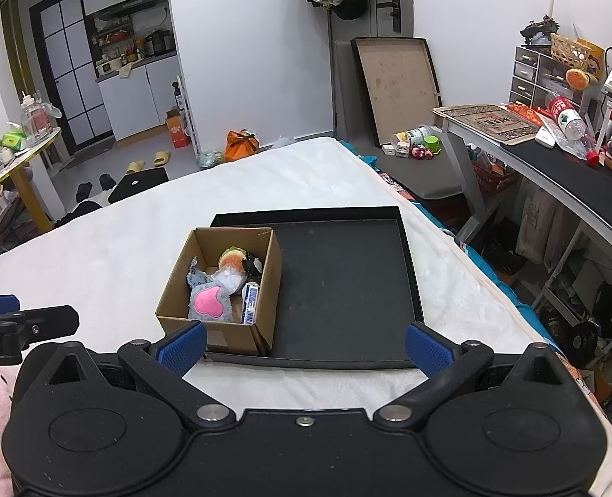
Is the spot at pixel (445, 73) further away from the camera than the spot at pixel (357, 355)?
Yes.
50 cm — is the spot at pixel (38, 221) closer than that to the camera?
No.
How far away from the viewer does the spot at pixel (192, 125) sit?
About 178.9 cm.
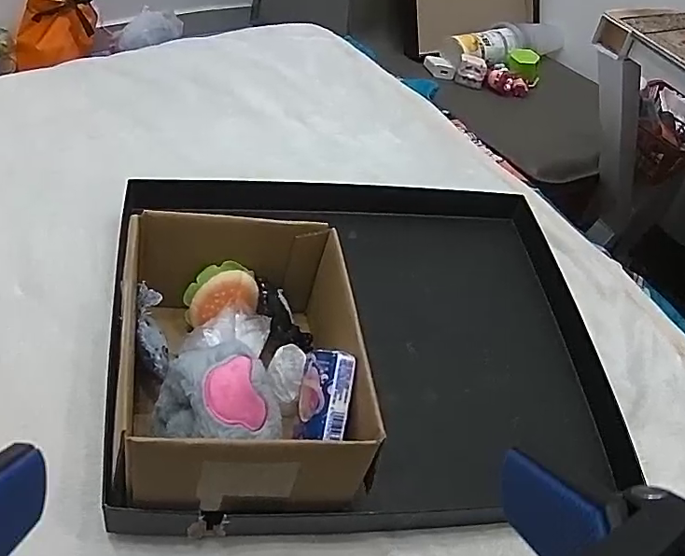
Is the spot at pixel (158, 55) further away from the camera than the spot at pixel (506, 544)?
Yes.
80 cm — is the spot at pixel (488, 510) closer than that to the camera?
Yes.
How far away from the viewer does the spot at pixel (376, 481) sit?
About 49.5 cm.
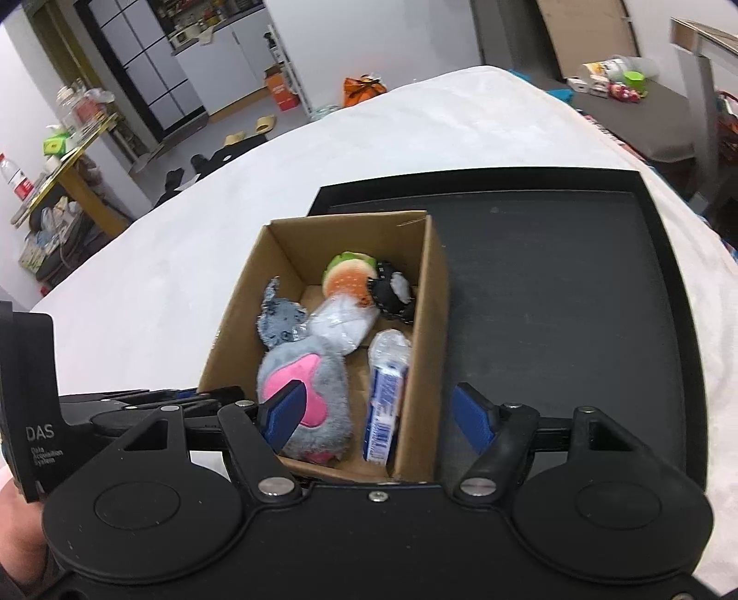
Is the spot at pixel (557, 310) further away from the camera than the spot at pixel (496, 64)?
No.
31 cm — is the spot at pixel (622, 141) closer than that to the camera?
No.
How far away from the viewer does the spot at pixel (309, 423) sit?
About 22.3 cm.
